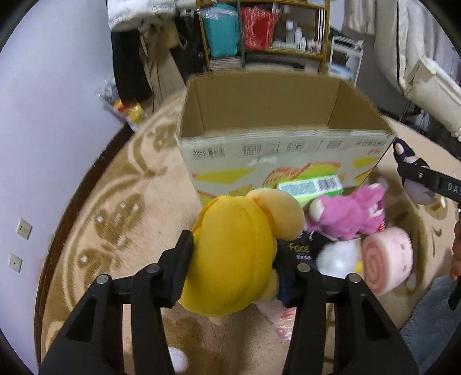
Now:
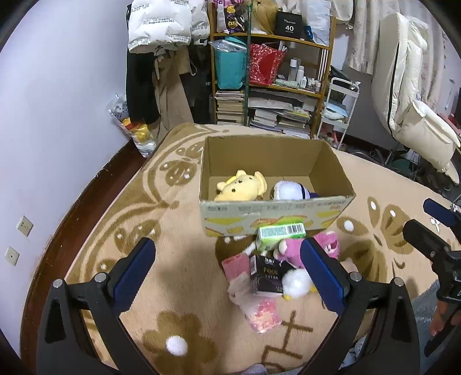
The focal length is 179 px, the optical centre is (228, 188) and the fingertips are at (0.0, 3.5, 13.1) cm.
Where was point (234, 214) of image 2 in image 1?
[236, 162]
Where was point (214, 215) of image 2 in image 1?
[206, 168]
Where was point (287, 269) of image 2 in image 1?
[323, 243]
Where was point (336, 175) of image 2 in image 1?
[366, 114]
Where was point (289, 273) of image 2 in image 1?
[327, 250]
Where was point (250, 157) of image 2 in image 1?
[251, 103]
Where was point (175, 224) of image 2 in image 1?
[163, 195]
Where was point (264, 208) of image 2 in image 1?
[282, 148]
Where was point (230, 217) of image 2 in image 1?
[231, 169]
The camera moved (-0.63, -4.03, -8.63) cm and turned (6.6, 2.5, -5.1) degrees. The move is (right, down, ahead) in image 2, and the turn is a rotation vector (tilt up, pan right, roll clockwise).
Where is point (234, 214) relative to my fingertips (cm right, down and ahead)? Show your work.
In image 1: (236, 162)
Lens distortion: small
Corrected for the turn = (236, 162) rotated by (-6.6, -2.5, 5.1) degrees = (229, 183)
Shift in y = 183 - 214 = -31 px
Pixels from centre = 183 - 188 = -5 px
Depth = (focal length * move down - pixels from centre * move ahead) / shift = (179 * (-4.03) - (-5) * (-8.63)) / (-31) = (-721.37 - 43.15) / (-31) = -764.52 / (-31) = 24.7 cm
Right of the camera = (x - centre x) * depth / focal length = (234 - 228) * 24.7 / 179 = 0.8 cm
Down from the camera = (y - centre y) * depth / focal length = (214 - 188) * 24.7 / 179 = 3.6 cm
From the fingertips = (right, down, depth) - fingertips = (0.8, 3.6, 24.7) - (0.0, 3.5, 13.1) = (0.8, 0.1, 11.6) cm
Between the fingers? no
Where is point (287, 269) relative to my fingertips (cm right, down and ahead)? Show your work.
In image 1: (323, 243)
Lens distortion: noticeable, but triangulation still works here
Corrected for the turn = (323, 243) rotated by (-6.6, -2.5, 5.1) degrees = (311, 273)
Shift in x = 311 - 287 = 24 px
Pixels from centre = 311 - 228 = 83 px
Depth = (focal length * move right - pixels from centre * move ahead) / shift = (179 * (-0.63) - 83 * (-8.63)) / 24 = (-112.77 - (-716.29)) / 24 = 603.52 / 24 = 25.1 cm
Right of the camera ≈ 9.4 cm
Down from the camera ≈ 12.8 cm
From the fingertips = (right, down, depth) - fingertips = (9.4, 12.8, 25.1) - (0.0, 3.5, 13.1) = (9.4, 9.3, 12.0) cm
Between the fingers? no
